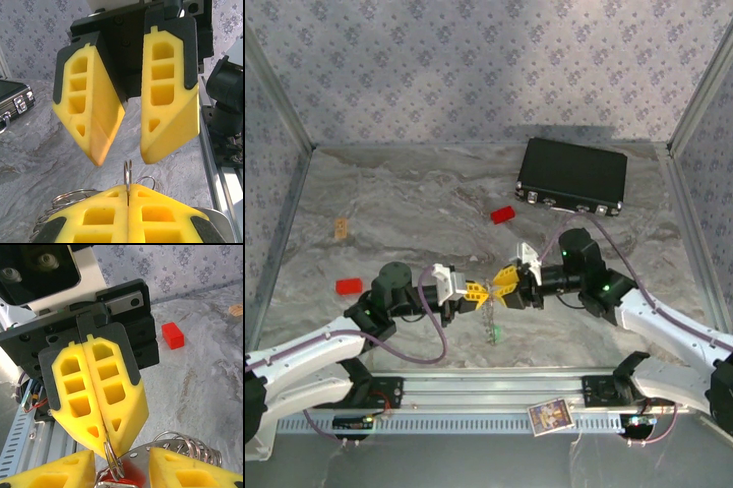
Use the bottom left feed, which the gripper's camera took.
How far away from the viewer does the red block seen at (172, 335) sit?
45.8 centimetres.
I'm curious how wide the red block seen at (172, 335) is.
3.7 centimetres.
